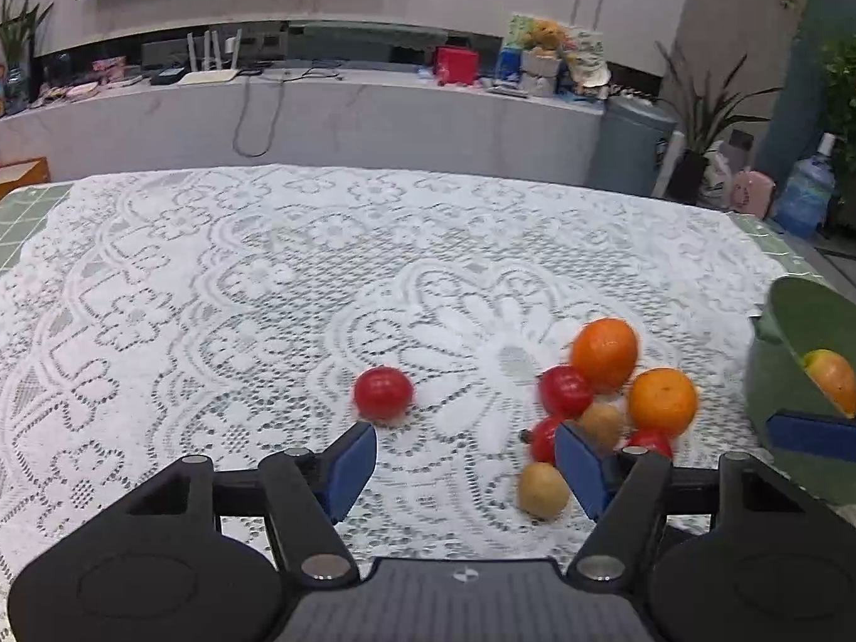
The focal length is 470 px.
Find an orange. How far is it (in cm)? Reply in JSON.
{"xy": [604, 351], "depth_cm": 27.2}
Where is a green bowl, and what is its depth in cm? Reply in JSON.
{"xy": [806, 317], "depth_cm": 32.2}
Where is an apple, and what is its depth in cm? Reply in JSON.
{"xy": [830, 371], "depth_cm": 26.5}
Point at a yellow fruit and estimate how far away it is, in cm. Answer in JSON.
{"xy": [544, 493], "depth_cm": 20.7}
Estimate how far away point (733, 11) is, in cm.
151.6
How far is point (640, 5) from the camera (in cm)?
149.3
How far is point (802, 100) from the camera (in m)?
1.828
